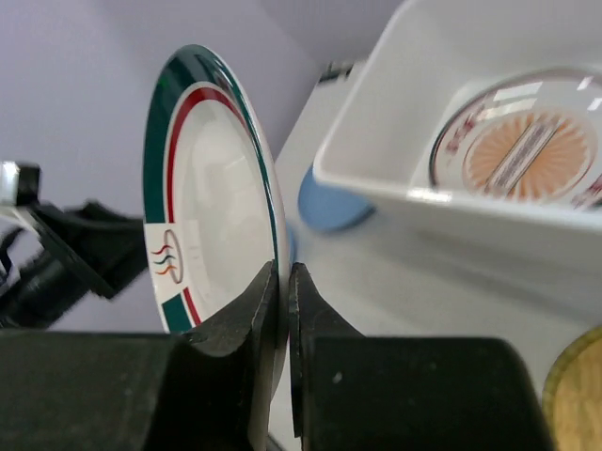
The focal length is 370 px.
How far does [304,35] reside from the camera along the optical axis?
862 mm

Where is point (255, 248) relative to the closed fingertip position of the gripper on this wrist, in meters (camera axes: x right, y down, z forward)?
(-0.018, -0.007, 0.048)

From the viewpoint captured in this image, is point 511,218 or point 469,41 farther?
point 469,41

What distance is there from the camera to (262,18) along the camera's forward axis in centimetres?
81.6

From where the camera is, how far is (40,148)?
24.71 inches

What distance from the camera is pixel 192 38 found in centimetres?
73.8

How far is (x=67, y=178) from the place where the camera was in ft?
2.159

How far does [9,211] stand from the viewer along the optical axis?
0.325 m

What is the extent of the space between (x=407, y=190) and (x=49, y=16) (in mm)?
664

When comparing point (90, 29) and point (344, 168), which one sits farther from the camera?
point (90, 29)

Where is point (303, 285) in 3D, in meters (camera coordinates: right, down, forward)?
(0.001, 0.017, 0.116)

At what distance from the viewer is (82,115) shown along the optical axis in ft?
2.147

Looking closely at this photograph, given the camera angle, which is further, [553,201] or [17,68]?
[17,68]

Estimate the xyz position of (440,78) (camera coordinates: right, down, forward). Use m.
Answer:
(0.187, -0.205, 0.490)

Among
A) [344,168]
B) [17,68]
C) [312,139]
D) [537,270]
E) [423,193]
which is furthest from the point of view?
[312,139]

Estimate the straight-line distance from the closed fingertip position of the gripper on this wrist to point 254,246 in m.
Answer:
0.052

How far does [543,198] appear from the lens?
0.361m

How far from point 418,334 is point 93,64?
0.693m

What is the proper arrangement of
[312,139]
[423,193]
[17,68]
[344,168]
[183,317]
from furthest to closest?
[312,139] > [17,68] > [344,168] > [423,193] > [183,317]

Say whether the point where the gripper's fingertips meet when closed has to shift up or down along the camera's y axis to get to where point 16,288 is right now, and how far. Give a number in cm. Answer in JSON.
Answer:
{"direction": "down", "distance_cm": 3.6}

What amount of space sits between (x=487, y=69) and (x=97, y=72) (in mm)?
642

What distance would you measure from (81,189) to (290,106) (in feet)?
1.622

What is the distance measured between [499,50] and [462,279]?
0.293 m

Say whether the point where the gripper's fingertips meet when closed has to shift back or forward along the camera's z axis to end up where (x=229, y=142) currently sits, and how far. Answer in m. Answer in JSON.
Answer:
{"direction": "forward", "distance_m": 0.062}

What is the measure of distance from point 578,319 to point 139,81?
0.762 metres

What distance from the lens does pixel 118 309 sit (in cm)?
75.2

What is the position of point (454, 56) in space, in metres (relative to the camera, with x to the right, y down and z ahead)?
(0.203, -0.230, 0.482)
